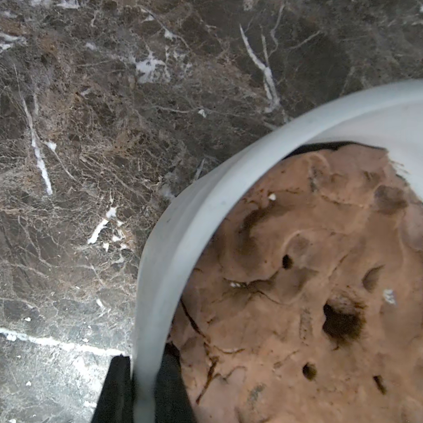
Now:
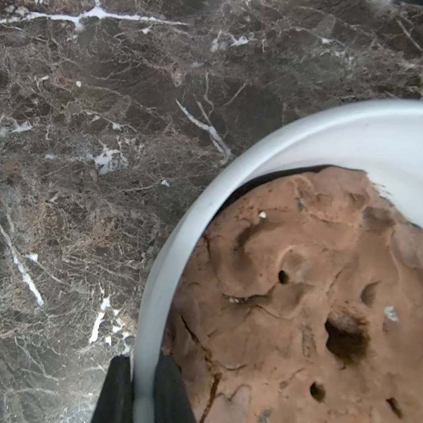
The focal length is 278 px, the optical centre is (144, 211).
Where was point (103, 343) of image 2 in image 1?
[100, 247]
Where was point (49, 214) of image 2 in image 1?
[77, 108]
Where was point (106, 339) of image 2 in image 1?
[104, 244]
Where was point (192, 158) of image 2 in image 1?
[237, 96]
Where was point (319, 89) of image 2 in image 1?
[395, 63]
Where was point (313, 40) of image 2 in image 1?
[410, 5]
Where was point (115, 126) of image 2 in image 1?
[167, 35]
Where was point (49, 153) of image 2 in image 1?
[91, 42]
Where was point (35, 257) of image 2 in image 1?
[53, 146]
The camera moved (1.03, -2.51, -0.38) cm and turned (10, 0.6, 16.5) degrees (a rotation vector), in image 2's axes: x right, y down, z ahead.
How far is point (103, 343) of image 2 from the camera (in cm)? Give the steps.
Match in image 1: (100, 247)
Lens distortion: small, but non-square pixels can throw off triangulation
Estimated depth ≈ 24.4 cm
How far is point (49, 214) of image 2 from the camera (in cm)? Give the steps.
Match in image 1: (77, 108)
Lens distortion: small, but non-square pixels can throw off triangulation
Estimated depth ≈ 26.3 cm
